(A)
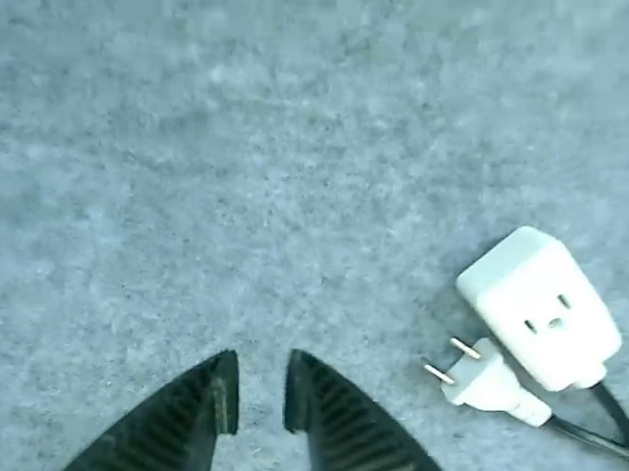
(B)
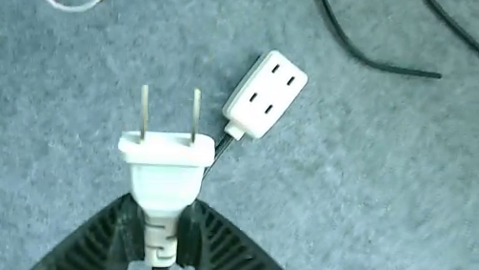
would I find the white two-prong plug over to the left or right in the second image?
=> left
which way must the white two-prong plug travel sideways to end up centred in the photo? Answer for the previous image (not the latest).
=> left
